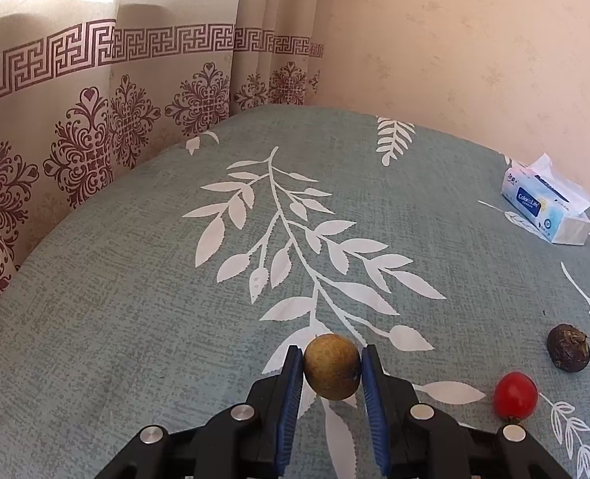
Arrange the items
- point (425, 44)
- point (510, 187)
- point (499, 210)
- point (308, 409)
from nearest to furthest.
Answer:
point (308, 409), point (499, 210), point (510, 187), point (425, 44)

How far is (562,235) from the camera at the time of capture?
0.268 meters

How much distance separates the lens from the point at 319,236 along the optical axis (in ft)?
0.790

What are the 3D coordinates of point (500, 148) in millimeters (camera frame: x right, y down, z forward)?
(761, -378, 936)

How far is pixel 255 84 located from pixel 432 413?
1.982 feet

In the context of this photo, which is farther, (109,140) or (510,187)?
(510,187)

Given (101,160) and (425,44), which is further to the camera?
(425,44)

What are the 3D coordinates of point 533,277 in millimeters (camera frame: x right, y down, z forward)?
(224, 29, 222)

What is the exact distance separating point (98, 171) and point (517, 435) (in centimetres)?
36.1

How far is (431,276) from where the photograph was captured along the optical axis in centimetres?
21.2

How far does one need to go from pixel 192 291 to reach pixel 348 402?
11.3 centimetres

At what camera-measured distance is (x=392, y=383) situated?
0.278 feet

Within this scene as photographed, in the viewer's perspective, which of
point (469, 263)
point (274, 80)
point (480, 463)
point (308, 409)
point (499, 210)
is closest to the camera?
point (480, 463)

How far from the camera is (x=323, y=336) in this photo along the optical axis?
0.394ft

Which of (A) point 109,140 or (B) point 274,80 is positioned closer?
(A) point 109,140

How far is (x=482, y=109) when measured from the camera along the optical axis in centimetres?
89.1

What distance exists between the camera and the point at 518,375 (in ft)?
0.396

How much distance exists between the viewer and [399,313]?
0.598 ft

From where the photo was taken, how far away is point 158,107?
0.423 meters

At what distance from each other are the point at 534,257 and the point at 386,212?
0.554 ft

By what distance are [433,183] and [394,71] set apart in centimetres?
80.7

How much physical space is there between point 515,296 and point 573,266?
140 mm

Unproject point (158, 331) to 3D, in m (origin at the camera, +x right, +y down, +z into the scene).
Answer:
(-0.078, 0.049, 0.154)
